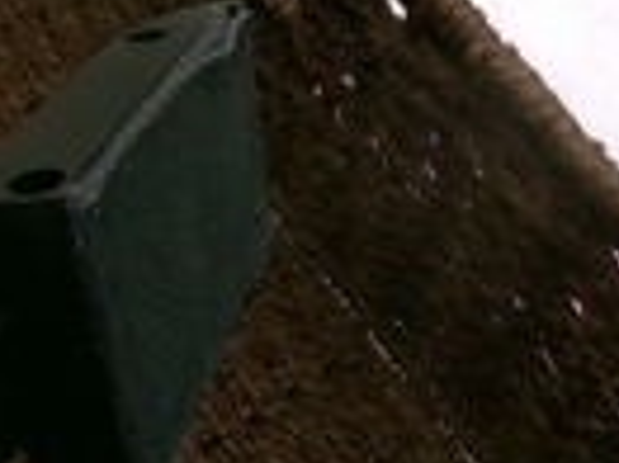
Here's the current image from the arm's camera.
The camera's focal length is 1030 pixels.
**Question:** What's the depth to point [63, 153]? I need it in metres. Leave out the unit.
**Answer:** 0.085

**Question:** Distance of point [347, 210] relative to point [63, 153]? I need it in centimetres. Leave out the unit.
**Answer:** 14.9

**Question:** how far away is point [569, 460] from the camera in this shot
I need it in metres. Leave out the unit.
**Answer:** 0.190

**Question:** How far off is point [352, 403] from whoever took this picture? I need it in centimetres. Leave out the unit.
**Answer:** 24.5

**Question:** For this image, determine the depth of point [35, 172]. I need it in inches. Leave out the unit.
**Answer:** 3.3

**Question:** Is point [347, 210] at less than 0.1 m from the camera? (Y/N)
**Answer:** N

